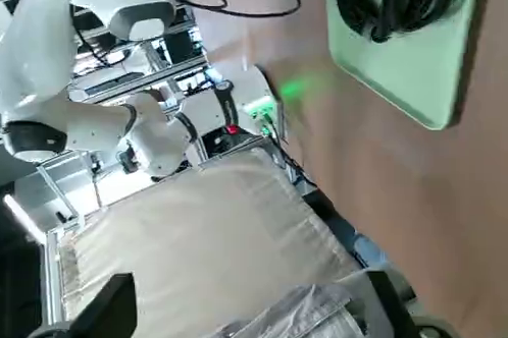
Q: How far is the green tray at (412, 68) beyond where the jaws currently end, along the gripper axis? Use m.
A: 0.386 m
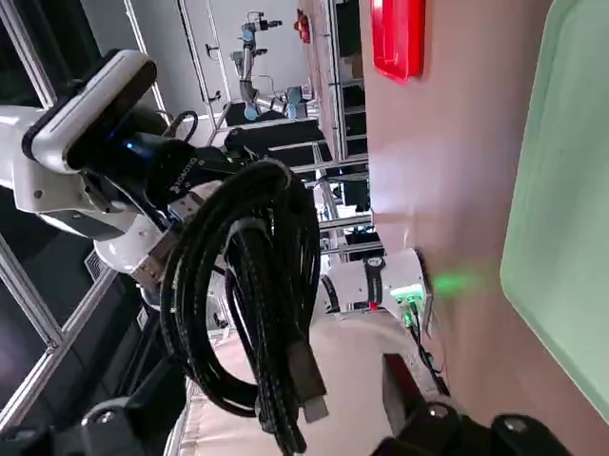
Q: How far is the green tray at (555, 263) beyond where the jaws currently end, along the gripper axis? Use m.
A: 0.265 m
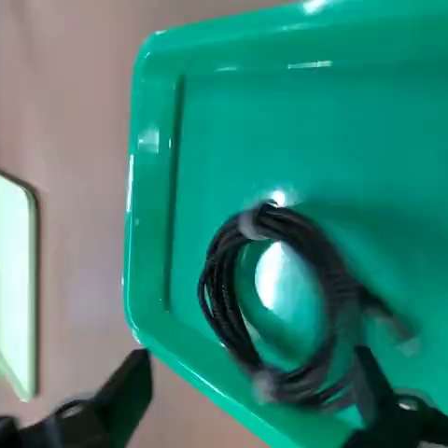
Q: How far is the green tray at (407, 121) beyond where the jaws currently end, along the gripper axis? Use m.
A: 0.049 m
